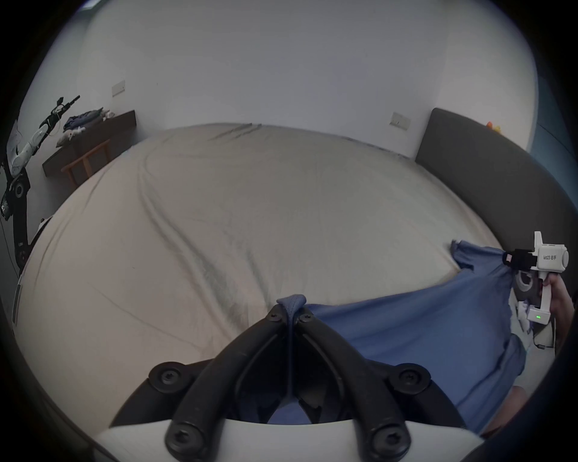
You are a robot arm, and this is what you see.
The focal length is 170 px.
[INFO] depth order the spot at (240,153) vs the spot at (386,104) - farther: the spot at (386,104)
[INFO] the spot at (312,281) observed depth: 23.7 cm
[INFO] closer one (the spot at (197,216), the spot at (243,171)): the spot at (197,216)
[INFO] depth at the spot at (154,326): 15.2 cm
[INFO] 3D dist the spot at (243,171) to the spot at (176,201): 20.1 cm
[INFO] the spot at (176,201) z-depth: 32.7 cm
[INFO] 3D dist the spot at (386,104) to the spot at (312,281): 128.6 cm
